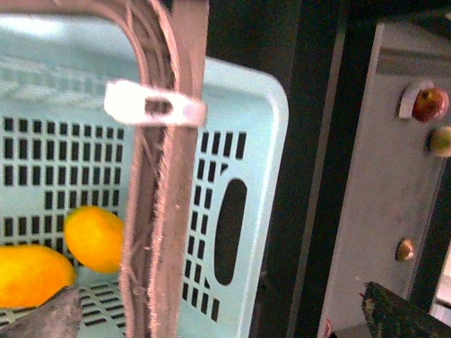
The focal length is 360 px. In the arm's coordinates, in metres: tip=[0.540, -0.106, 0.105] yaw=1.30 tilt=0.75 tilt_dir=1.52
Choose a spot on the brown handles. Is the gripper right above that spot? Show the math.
Brown handles: at (161, 233)
Where the gripper would land: (166, 256)
Gap right in the image ≈ -0.002 m
Gap up in the image ≈ 0.009 m
Image right, in the arm's axes = (cos(yaw), sin(yaw)) = (cos(1.30), sin(1.30)) = (0.267, 0.964)
Image up, in the arm's axes = (-sin(yaw), cos(yaw)) = (-0.964, 0.267)
Move = gap right × image right + gap up × image up = -0.002 × (0.267, 0.964) + 0.009 × (-0.964, 0.267) = (-0.009, 0.000) m
New position = tip + move = (0.540, -0.106) + (-0.009, 0.000) = (0.531, -0.106) m
Distance to move = √((-0.009)² + 0.000²) = 0.009 m
Lined up (within 0.02 m)? 0.009 < 0.02, so yes
